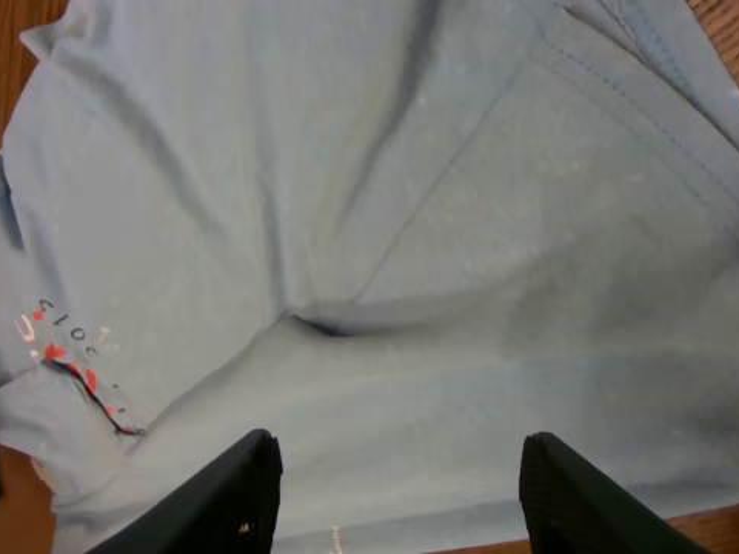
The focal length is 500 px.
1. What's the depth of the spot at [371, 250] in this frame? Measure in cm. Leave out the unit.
21.6
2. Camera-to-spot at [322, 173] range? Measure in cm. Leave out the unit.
21.6
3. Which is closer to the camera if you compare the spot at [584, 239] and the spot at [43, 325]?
spot at [584, 239]
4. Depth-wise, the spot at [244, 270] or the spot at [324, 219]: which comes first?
spot at [324, 219]
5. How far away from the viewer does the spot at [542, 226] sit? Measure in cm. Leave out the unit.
17.1
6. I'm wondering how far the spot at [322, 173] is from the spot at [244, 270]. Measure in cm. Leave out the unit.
7.9
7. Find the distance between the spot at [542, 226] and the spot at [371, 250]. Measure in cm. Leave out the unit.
7.5
